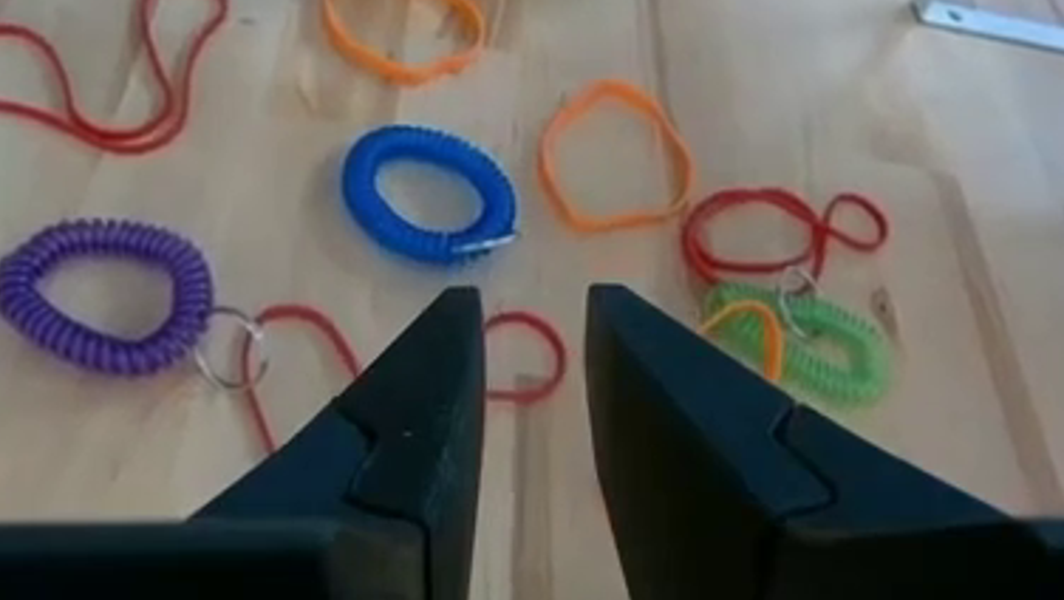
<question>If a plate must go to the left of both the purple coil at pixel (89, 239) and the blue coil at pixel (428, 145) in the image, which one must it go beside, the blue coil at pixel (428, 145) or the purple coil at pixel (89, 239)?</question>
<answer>the purple coil</answer>
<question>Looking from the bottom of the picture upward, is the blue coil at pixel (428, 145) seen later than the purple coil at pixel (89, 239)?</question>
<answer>yes</answer>
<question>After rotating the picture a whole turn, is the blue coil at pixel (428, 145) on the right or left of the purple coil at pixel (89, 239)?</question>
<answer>right</answer>
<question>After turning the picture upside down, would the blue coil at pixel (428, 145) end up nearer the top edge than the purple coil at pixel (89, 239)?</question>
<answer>no</answer>
